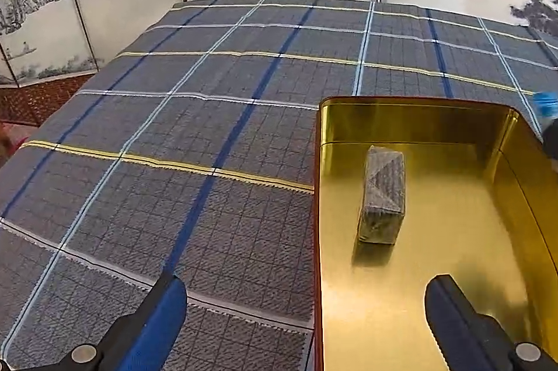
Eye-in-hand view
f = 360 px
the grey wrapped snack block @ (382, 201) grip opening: 2.7 centimetres
